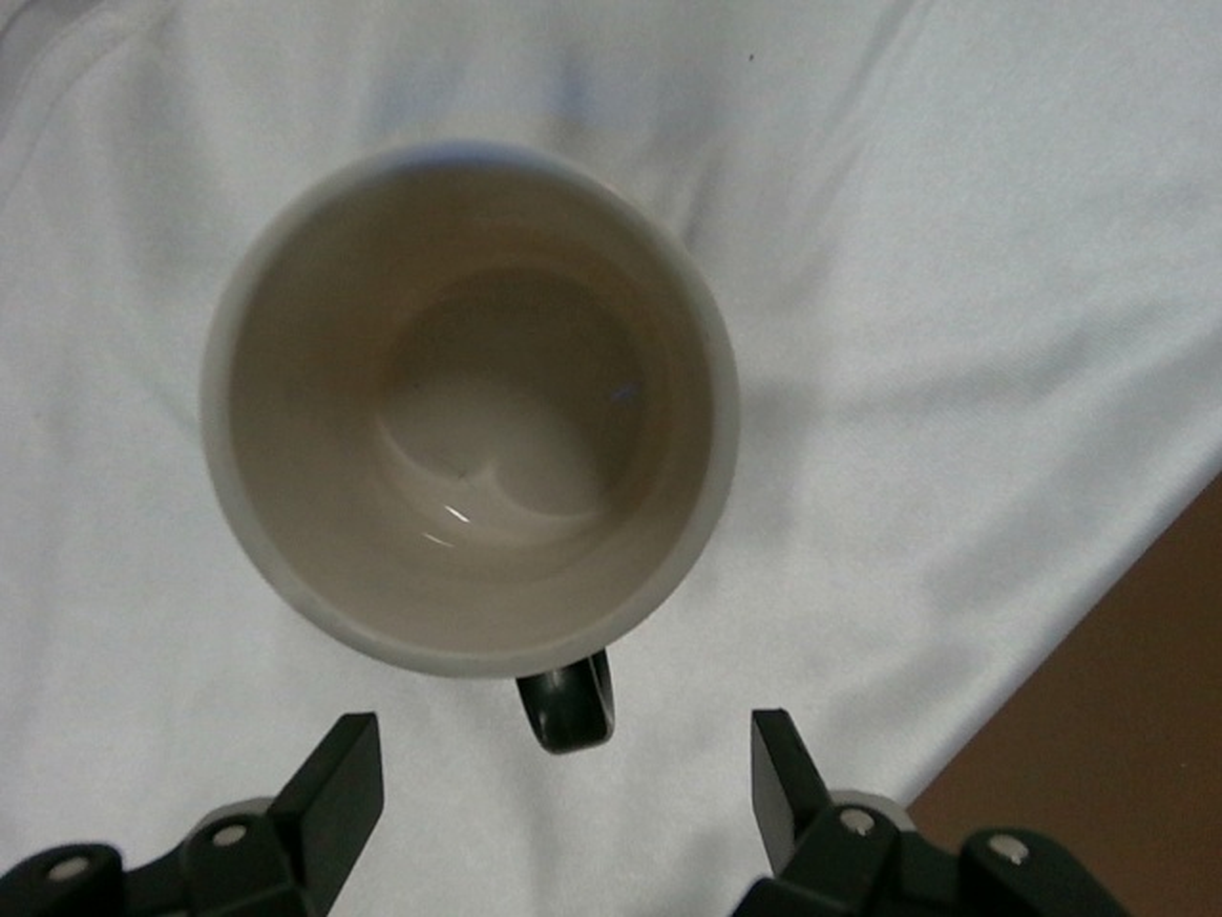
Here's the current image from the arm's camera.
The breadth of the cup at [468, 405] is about 112 millimeters.
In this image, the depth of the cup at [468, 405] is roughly 211 millimeters.
